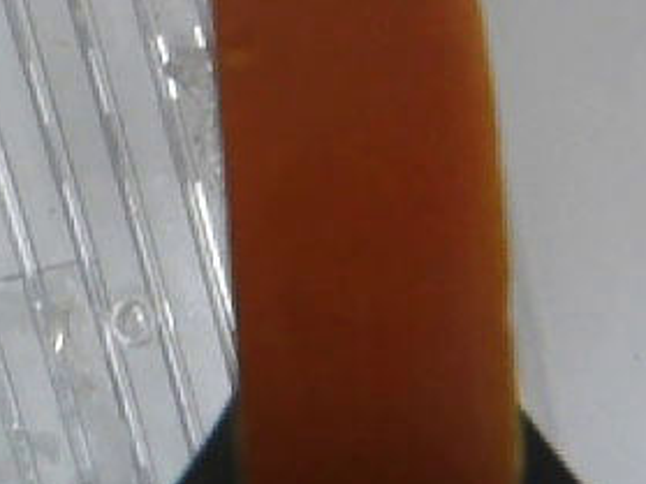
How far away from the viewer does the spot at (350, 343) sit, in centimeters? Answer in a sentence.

The camera is separated from the spot at (350, 343) by 7.2 centimeters.

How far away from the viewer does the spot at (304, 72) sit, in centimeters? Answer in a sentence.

The camera is separated from the spot at (304, 72) by 7.2 centimeters.

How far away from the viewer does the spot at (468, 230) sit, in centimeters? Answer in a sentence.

The camera is separated from the spot at (468, 230) by 7.3 centimeters.

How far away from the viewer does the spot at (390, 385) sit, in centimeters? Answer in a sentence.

The camera is separated from the spot at (390, 385) by 7.2 centimeters.

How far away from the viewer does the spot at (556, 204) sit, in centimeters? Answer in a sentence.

The camera is separated from the spot at (556, 204) by 21.2 centimeters.

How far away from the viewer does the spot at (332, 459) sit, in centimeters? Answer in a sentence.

The camera is separated from the spot at (332, 459) by 7.3 centimeters.

